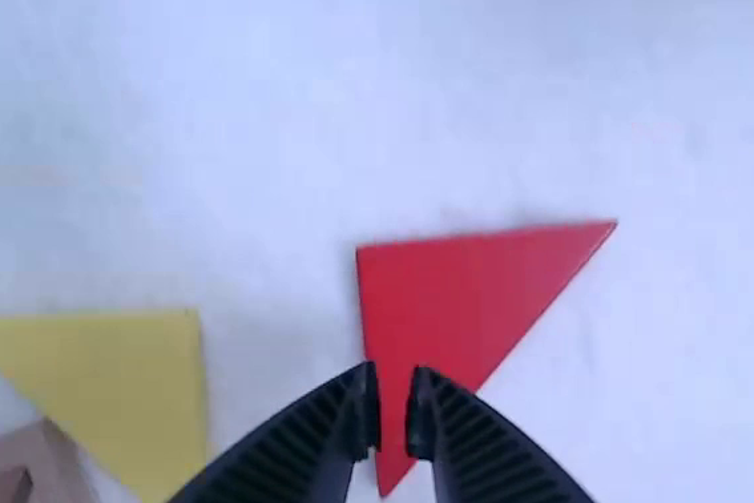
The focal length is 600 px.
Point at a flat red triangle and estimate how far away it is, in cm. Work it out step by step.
Pixel: (466, 293)
Edges: (365, 245), (502, 361)
Size in pixels = √((502 − 365)² + (361 − 245)²) = 180 px
Real size ≈ 5.0 cm
Distance = focal length × real size / size in pixels = 600 × 5.0 / 180 = 16.7 cm
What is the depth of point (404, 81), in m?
0.16
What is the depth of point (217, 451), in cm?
17.4
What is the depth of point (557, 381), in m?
0.17
